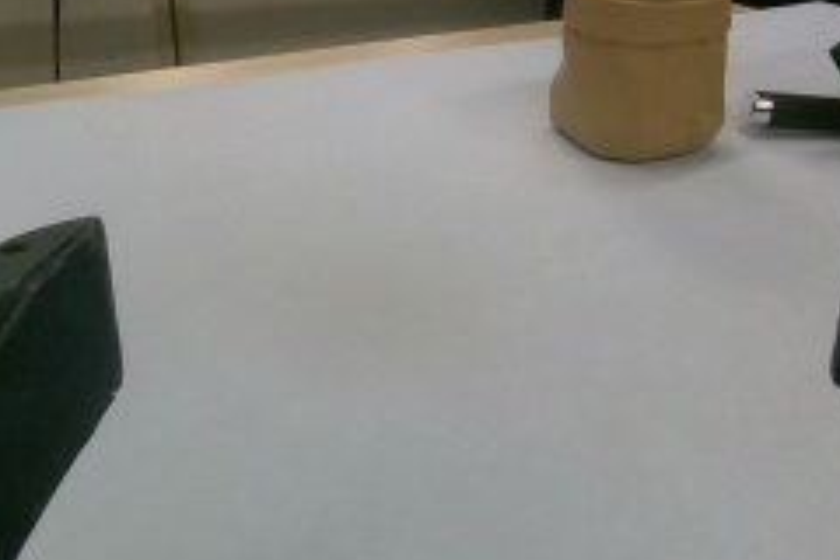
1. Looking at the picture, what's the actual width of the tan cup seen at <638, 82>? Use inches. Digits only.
3.0
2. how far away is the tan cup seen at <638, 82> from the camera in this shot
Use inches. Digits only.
13.5
